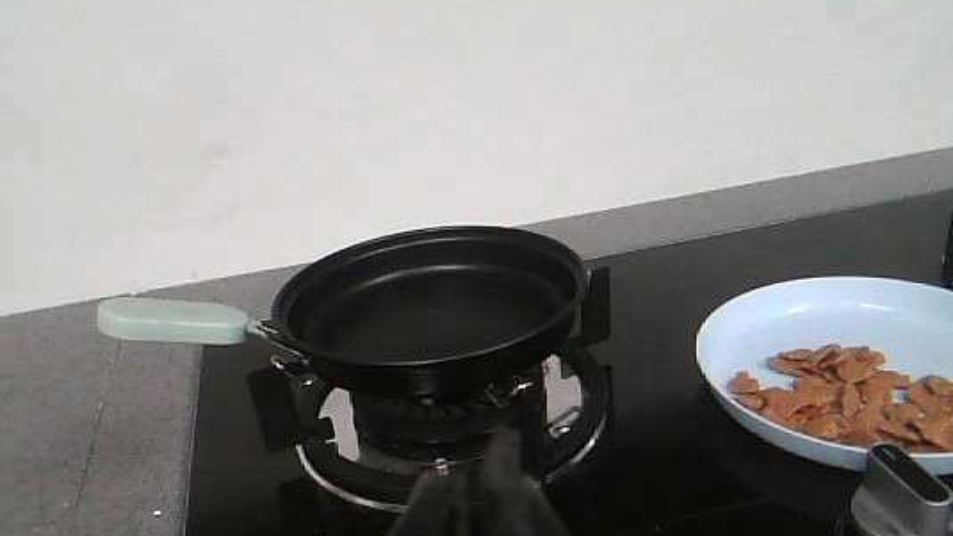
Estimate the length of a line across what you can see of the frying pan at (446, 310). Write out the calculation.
Real size ≈ 21.7 cm
Edge pixels: (98, 311), (578, 311)
Size in the image = 578 - 98 = 480 px
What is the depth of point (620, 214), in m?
0.76
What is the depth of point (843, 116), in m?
0.78
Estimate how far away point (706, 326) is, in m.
0.51
